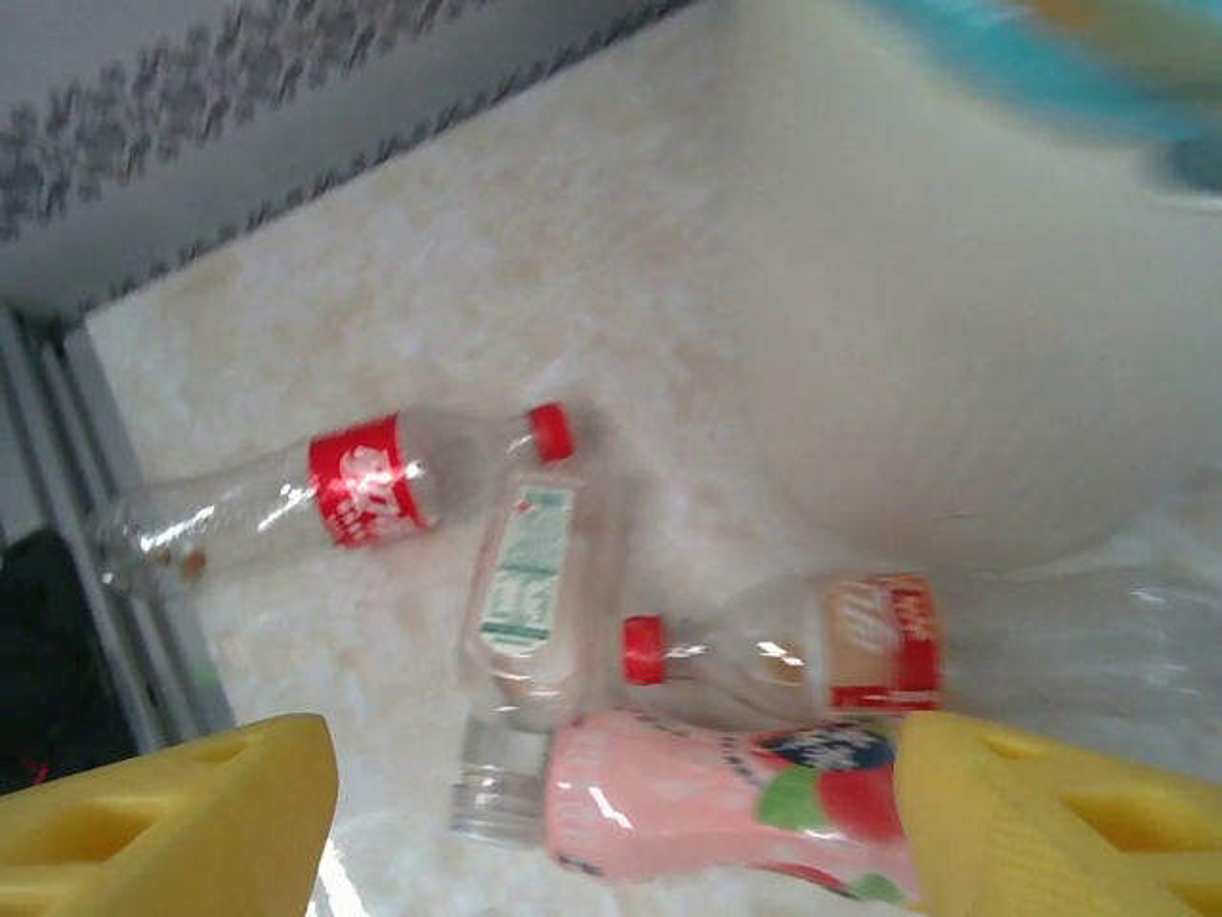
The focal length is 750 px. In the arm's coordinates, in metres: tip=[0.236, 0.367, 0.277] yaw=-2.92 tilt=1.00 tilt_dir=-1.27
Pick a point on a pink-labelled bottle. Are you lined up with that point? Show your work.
Pink-labelled bottle: pixel (716, 803)
Going straight down, the gripper lands at: (683, 861)
Error right in the image ≈ 0.013 m
Error up in the image ≈ 0.019 m
Image right, in the arm's axes = (cos(yaw), sin(yaw)) = (cos(-2.92), sin(-2.92)) = (-0.976, -0.220)
Image up, in the arm's axes = (-sin(yaw), cos(yaw)) = (0.220, -0.976)
Move = error right × image right + error up × image up = 0.013 × (-0.976, -0.220) + 0.019 × (0.220, -0.976) = (-0.009, -0.021) m
Goal = tip + move = (0.236, 0.367) + (-0.009, -0.021) = (0.227, 0.346) m
Distance to move = √((-0.009)² + (-0.021)²) = 0.023 m
Lined up (within 0.02 m)? 0.023 ≥ 0.02, so no
